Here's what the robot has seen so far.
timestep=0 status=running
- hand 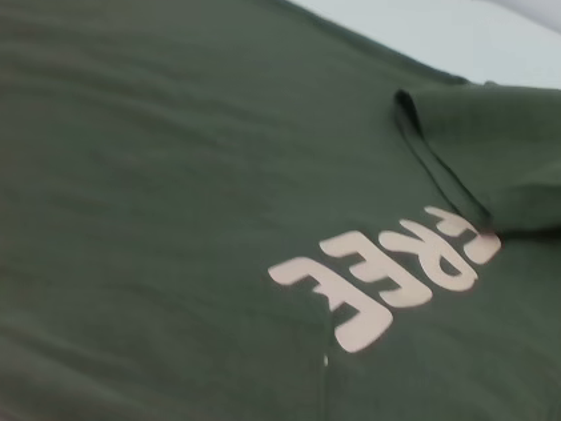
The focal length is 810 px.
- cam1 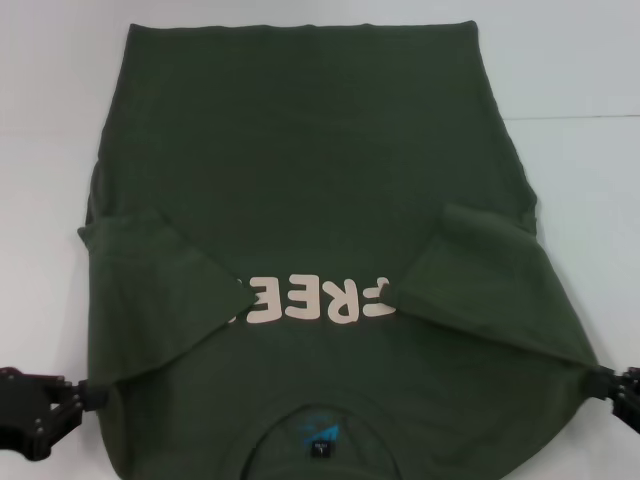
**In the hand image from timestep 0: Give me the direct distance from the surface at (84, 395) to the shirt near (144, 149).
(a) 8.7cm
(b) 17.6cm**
b

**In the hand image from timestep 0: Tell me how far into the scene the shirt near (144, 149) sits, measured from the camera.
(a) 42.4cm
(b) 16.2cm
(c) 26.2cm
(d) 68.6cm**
a

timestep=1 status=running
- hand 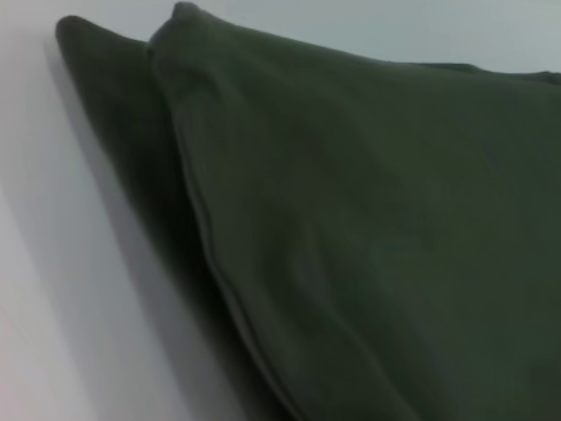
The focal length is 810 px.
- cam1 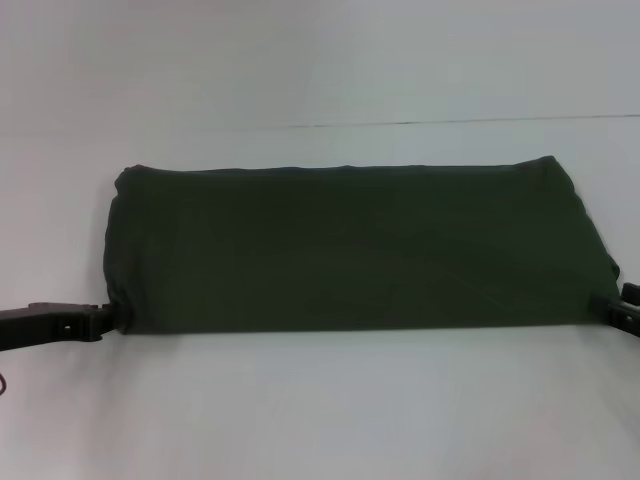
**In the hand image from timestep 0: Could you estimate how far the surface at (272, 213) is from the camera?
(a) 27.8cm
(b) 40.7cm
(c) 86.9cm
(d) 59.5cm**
b

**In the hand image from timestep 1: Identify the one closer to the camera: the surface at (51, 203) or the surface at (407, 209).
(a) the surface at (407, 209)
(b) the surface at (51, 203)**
b

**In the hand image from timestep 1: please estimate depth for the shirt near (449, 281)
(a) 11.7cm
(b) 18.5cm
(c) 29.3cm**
c

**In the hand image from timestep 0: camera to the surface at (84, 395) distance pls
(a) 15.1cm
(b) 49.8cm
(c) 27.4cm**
c

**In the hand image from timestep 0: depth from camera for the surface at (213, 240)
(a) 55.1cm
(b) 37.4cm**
b

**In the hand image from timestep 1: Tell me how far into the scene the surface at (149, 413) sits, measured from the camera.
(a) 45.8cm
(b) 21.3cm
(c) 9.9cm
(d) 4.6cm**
b

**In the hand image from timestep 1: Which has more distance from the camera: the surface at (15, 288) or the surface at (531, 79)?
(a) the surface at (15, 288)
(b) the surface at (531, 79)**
b

